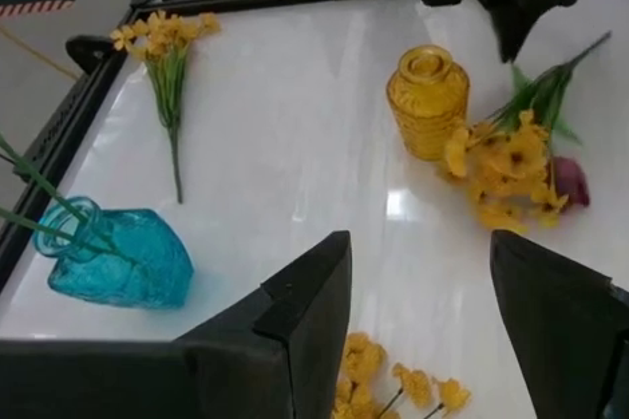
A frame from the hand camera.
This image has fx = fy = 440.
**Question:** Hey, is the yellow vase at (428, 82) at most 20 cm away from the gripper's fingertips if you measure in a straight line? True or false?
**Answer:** False

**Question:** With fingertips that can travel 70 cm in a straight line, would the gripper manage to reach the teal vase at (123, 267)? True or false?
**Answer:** True

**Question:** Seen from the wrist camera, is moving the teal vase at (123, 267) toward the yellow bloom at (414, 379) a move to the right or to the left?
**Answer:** Right

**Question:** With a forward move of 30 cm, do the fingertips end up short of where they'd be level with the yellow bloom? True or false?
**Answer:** False

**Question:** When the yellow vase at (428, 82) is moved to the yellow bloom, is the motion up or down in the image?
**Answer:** Down

